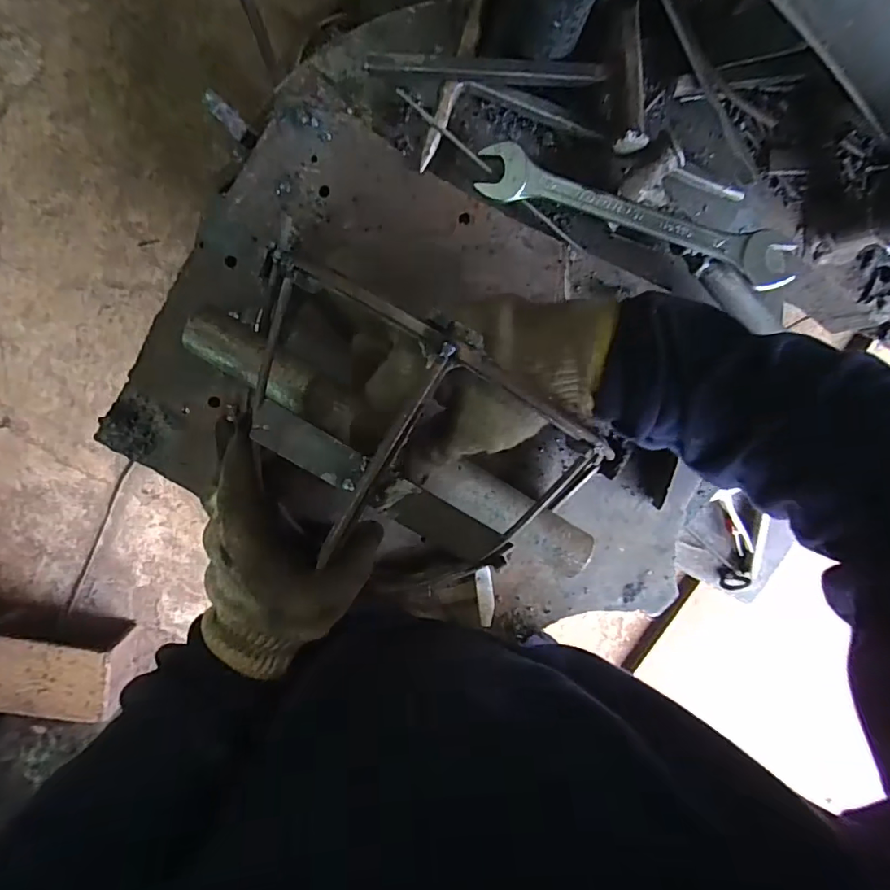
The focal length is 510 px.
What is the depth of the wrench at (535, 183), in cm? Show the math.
Opposite edges: (480, 156), (794, 265)
Real size across the view ≈ 22.0 cm
Apparent size = √((794 − 480)² + (265 − 156)²) = 332 px
Distance = focal length × real size / apparent size = 510 × 22.0 / 332 = 33.8 cm
